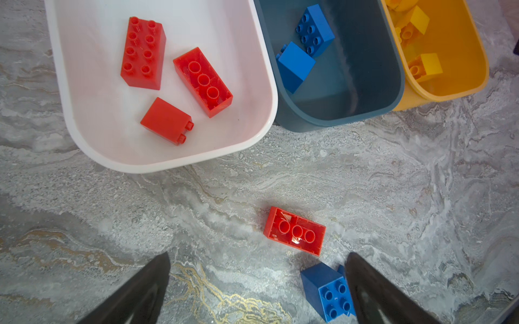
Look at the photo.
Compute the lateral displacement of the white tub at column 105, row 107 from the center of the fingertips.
left 141 mm

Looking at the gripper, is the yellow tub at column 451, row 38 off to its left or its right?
right

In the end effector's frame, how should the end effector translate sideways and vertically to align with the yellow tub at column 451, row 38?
right 308 mm, up 118 mm

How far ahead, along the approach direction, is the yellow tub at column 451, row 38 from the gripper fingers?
268 mm

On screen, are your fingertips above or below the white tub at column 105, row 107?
below

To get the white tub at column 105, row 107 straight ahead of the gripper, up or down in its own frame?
up

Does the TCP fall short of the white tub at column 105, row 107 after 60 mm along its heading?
yes

